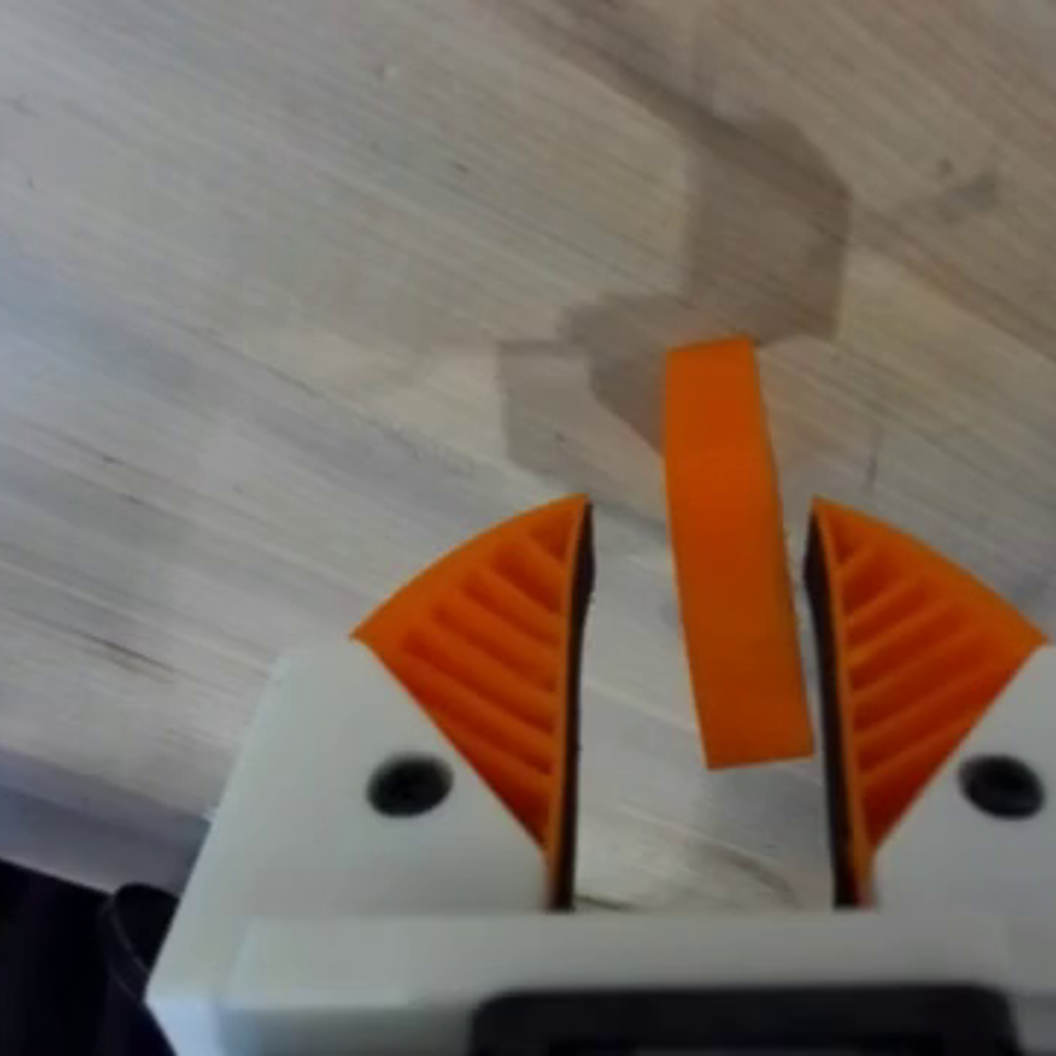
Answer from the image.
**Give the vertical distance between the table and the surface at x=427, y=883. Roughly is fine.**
Its height is 7 in.

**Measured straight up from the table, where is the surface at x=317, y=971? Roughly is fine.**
It's 7 in up.

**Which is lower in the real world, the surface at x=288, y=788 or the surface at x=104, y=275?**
It's the surface at x=104, y=275.

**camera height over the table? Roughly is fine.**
The camera is at 9 in.

